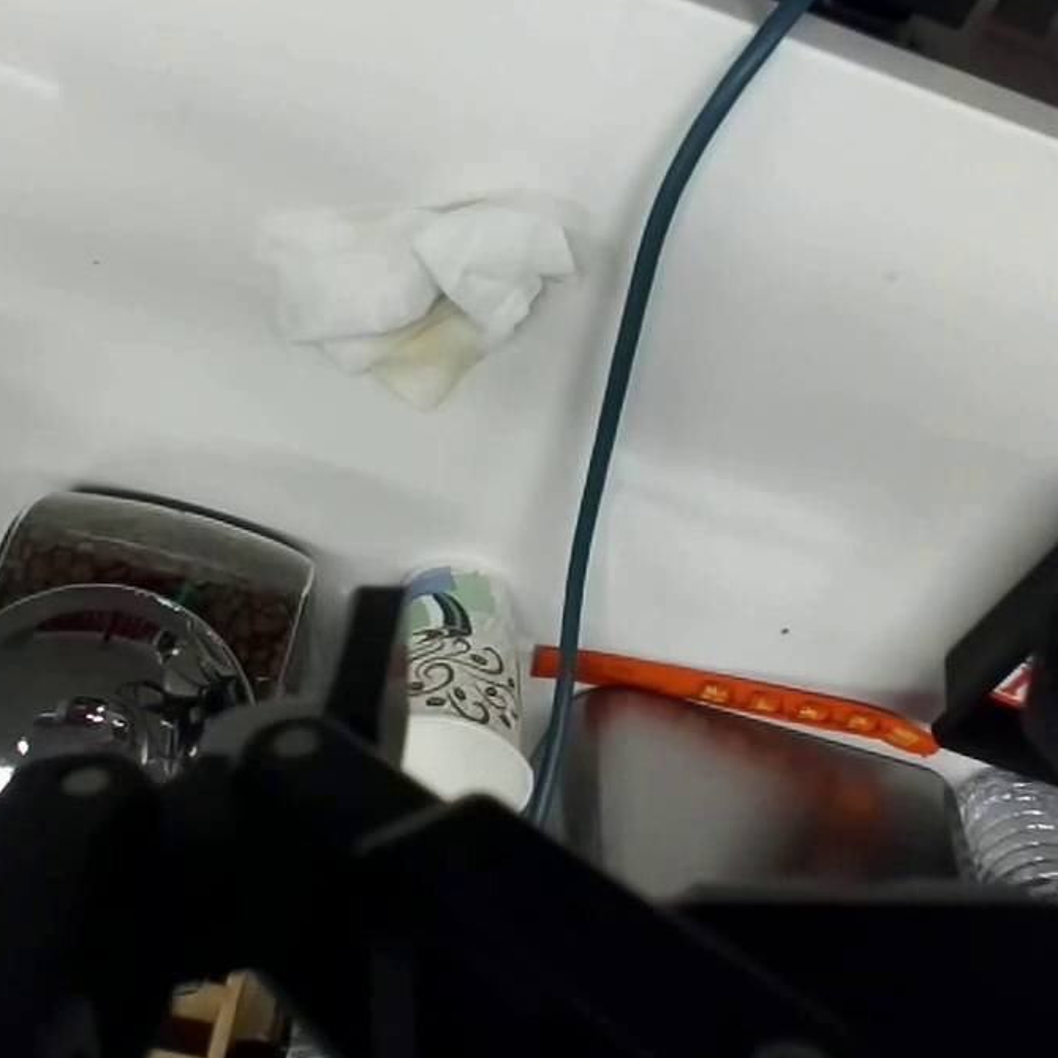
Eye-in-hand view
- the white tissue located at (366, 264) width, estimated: 4.4 inches
